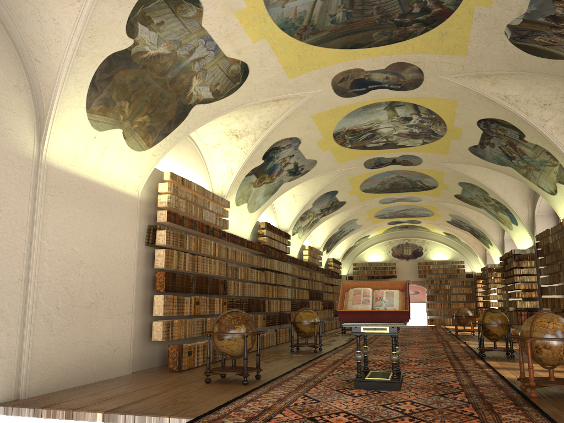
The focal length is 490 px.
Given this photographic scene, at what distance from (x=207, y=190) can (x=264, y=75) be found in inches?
152

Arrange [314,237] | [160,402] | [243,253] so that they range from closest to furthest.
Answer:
[160,402], [243,253], [314,237]

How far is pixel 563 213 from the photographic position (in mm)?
15909

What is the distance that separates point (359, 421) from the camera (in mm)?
6395

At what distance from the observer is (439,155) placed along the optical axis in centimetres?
1900

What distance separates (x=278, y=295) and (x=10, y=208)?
45.9 feet

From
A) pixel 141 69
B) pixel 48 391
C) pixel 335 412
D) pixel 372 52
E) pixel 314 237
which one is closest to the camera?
pixel 335 412

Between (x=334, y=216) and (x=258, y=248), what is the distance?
38.9 feet

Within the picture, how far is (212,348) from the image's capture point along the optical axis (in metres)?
12.9

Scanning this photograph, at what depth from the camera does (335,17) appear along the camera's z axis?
10242 millimetres

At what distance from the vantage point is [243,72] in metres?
11.4

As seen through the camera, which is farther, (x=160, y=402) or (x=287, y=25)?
(x=287, y=25)

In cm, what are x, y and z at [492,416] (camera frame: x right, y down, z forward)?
(288, 266, 668)

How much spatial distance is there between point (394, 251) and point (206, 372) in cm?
3143

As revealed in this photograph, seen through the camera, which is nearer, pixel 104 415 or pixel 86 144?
pixel 104 415

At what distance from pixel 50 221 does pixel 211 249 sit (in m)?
5.94

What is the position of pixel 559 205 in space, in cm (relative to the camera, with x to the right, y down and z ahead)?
(901, -52, 1583)

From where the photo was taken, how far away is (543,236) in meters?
15.4

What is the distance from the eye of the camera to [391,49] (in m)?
11.5

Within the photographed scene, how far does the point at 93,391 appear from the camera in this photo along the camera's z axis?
8.75m

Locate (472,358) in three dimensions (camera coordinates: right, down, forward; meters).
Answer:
(5.35, 3.87, 13.73)

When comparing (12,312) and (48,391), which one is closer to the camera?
(12,312)

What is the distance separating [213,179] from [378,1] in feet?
26.5
